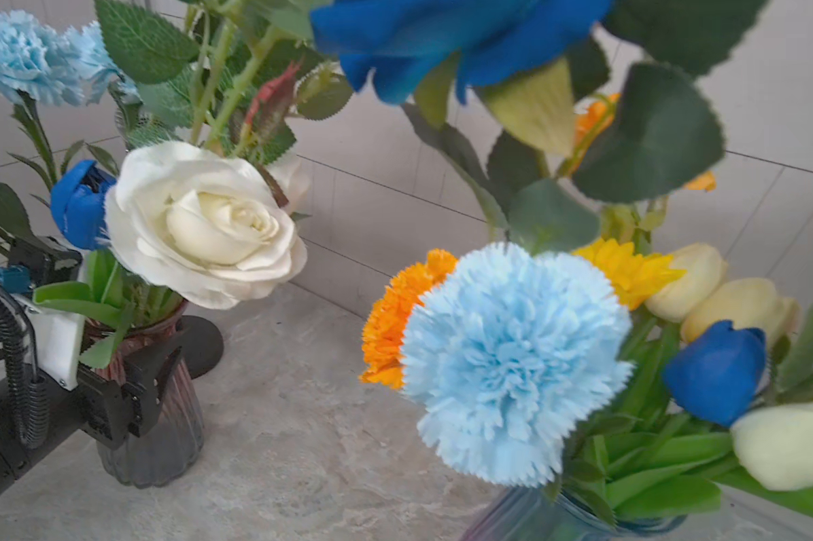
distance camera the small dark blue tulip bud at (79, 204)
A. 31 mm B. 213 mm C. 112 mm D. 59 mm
B
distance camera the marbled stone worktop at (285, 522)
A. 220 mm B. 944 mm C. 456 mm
C
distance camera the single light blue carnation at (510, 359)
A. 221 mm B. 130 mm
B
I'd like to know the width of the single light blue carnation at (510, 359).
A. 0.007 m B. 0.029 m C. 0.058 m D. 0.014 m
C
